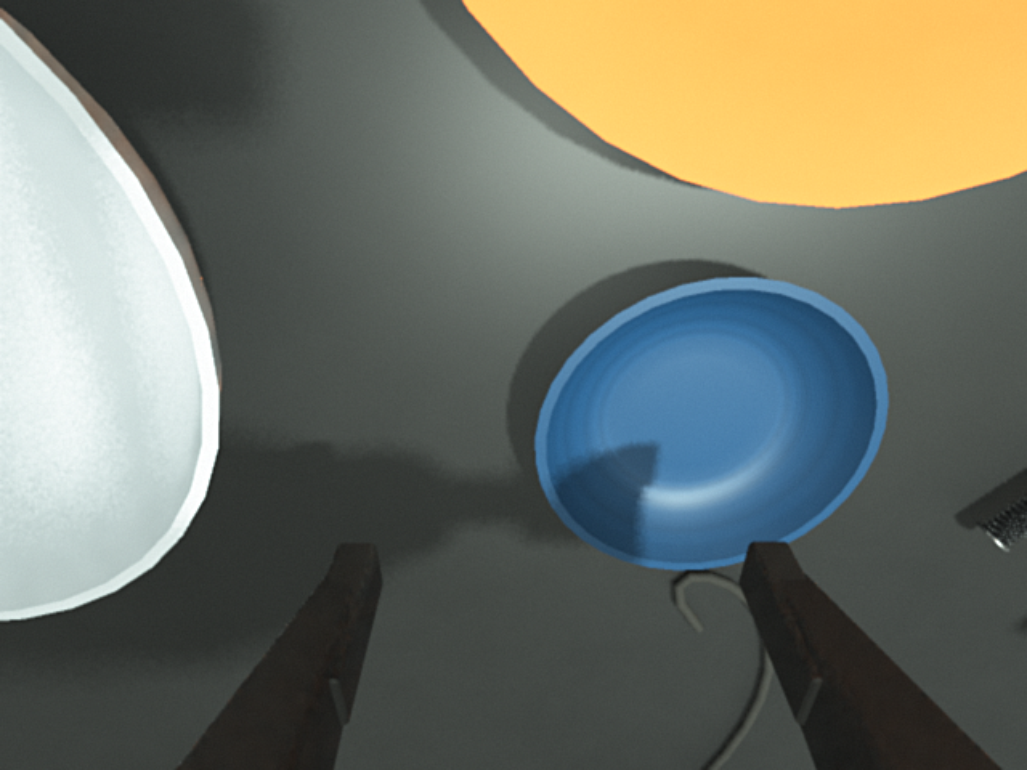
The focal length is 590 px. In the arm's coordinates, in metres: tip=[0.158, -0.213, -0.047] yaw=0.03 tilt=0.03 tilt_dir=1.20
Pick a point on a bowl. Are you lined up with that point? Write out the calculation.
Bowl: pixel (711, 422)
Spot straight below the gripper: (551, 475)
Offset right in the image ≈ 0.050 m
Offset up in the image ≈ 0.007 m
Image right, in the arm's axes = (cos(yaw), sin(yaw)) = (cos(0.03), sin(0.03)) = (1.000, 0.030)
Image up, in the arm's axes = (-sin(yaw), cos(yaw)) = (-0.030, 1.000)
Move = offset right · image right + offset up · image up = 0.050 · (1.000, 0.030) + 0.007 · (-0.030, 1.000) = (0.050, 0.009) m
Target = tip + move = (0.158, -0.213) + (0.050, 0.009) = (0.208, -0.204) m
Length of the move = √(0.050² + 0.009²) = 0.051 m
Lined up (within 0.02 m)? 0.051 ≥ 0.02, so no
